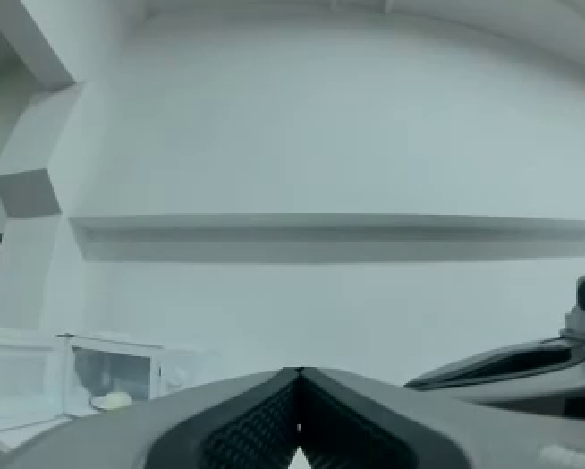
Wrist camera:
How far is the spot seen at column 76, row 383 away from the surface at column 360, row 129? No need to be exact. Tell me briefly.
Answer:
Around 1445 mm, point to point.
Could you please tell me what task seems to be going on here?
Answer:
No clear task can be made out, as the gripper isn't visibly holding anything and the view is mostly a plain wall.
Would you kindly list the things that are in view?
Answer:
In view are a pale wall with a long horizontal ledge, dark gripper fingers, a white-framed box-like object with a pale rounded item by it, and part of a grey and black device at the right.
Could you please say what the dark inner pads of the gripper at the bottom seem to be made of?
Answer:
They look like textured rubber or a similar soft plastic.
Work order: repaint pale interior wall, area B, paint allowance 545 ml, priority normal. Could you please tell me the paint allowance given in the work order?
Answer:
545 ml
